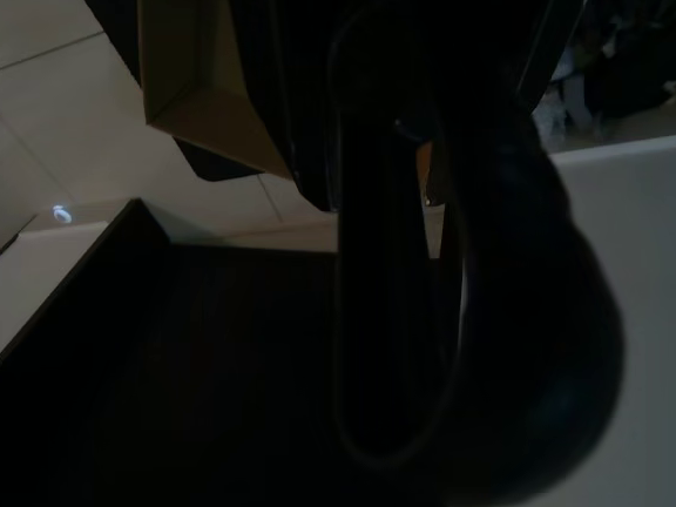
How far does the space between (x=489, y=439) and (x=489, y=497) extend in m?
0.01

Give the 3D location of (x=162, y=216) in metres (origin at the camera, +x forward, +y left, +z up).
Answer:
(0.848, 0.318, 0.067)

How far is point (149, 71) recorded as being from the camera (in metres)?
0.48

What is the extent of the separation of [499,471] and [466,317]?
0.02 metres

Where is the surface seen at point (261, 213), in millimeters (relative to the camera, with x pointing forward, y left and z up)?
(784, 127, 68)

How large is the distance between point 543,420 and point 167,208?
85.6 cm

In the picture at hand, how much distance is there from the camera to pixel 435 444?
0.167 ft

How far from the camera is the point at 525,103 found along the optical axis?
6.4cm

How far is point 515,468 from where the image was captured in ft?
0.16

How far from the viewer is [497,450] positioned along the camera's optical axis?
0.160 ft

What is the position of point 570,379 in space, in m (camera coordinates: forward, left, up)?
(0.047, -0.024, -0.013)

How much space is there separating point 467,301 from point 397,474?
0.91 inches

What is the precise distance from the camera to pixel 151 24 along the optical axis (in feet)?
1.50

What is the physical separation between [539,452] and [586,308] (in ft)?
0.05

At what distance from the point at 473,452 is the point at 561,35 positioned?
0.190 ft

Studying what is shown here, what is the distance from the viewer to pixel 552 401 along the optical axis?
1.85 inches

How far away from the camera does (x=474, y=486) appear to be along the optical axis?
5.2 cm

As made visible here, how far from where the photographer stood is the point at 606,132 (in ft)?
1.53
